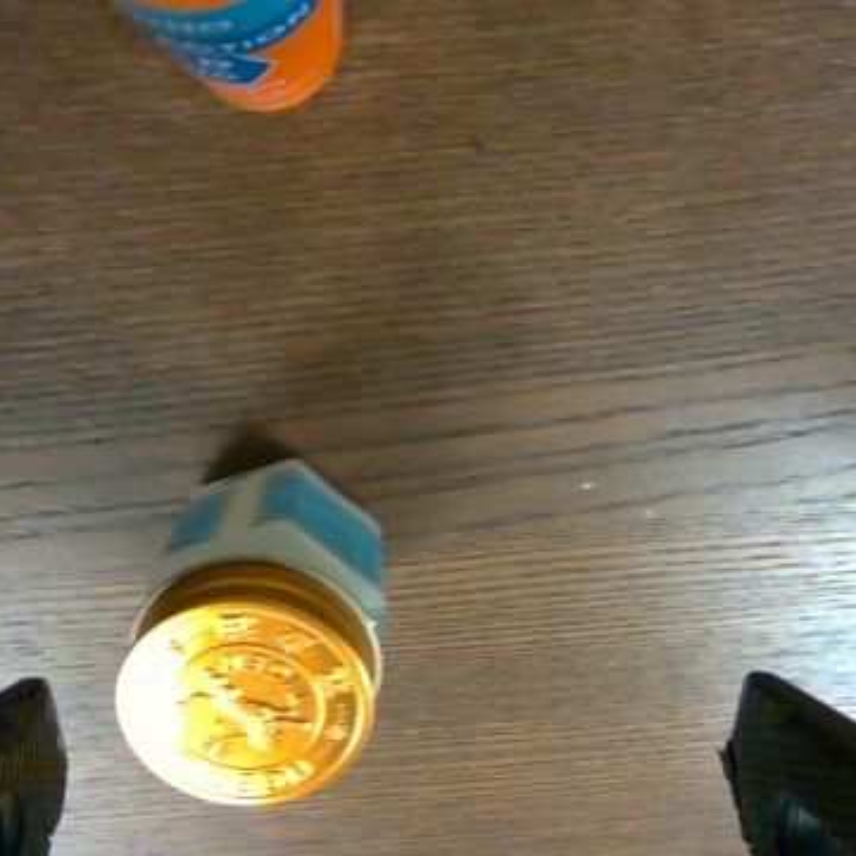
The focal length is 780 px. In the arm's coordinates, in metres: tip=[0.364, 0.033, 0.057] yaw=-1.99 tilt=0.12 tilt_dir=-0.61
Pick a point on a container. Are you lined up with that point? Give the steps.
Container: at (253, 662)
Spot straight below the gripper: (391, 480)
Offset right in the image ~ -0.020 m
Offset up in the image ~ -0.006 m
Image right, in the arm's axes = (cos(yaw), sin(yaw)) = (cos(-1.99), sin(-1.99)) = (-0.407, -0.913)
Image up, in the arm's axes = (-sin(yaw), cos(yaw)) = (0.913, -0.407)
Move = offset right * image right + offset up * image up = -0.020 * (-0.407, -0.913) + (-0.006) * (0.913, -0.407) = (0.003, 0.021) m
Target = tip + move = (0.364, 0.033) + (0.003, 0.021) = (0.367, 0.054) m
Distance to move = sqrt(0.003**2 + 0.021**2) = 0.021 m
Lined up (within 0.02 m)? 0.021 >= 0.02, so no
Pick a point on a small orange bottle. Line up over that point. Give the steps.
Small orange bottle: at (260, 46)
Spot straight below the gripper: (391, 480)
Offset right in the image ~ -0.016 m
Offset up in the image ~ 0.076 m
Image right, in the arm's axes = (cos(yaw), sin(yaw)) = (cos(-1.99), sin(-1.99)) = (-0.407, -0.913)
Image up, in the arm's axes = (-sin(yaw), cos(yaw)) = (0.913, -0.407)
Move = offset right * image right + offset up * image up = -0.016 * (-0.407, -0.913) + 0.076 * (0.913, -0.407) = (0.076, -0.016) m
Target = tip + move = (0.364, 0.033) + (0.076, -0.016) = (0.440, 0.017) m
Distance to move = sqrt(0.076**2 + (-0.016)**2) = 0.078 m
Lined up to begin with (within 0.02 m)? 0.078 >= 0.02, so no
